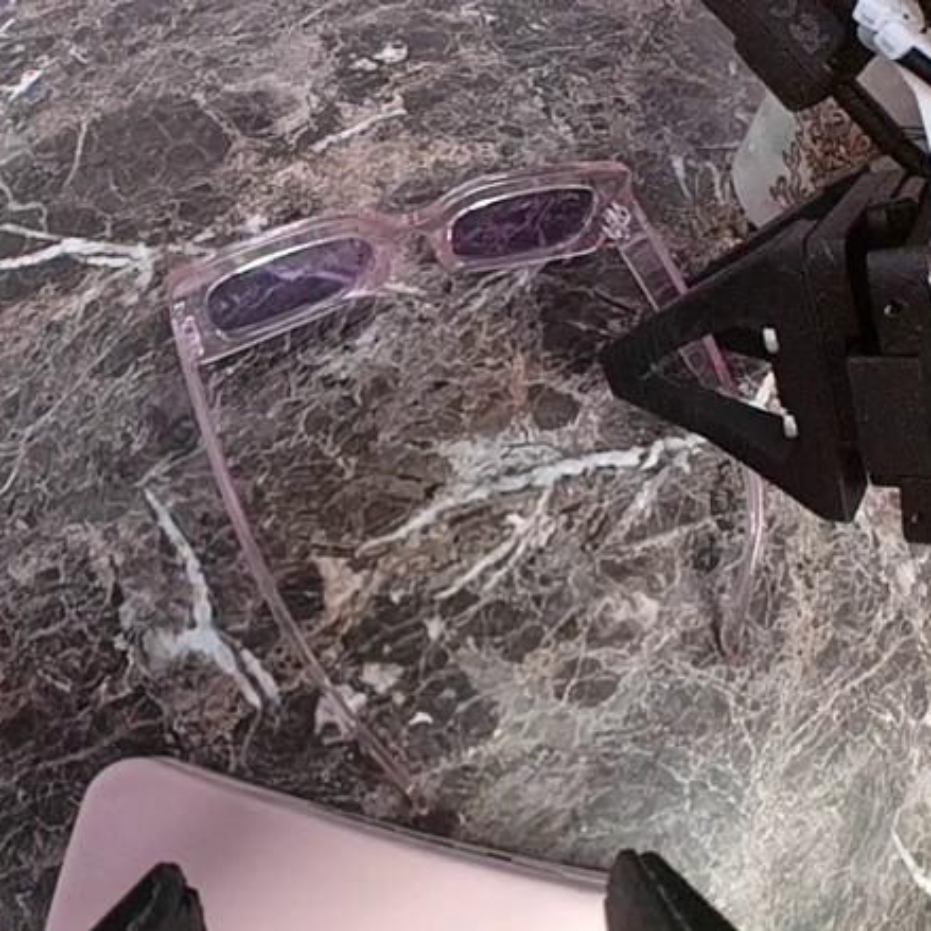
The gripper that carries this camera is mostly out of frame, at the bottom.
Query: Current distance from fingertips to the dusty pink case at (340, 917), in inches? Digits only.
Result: 2.7
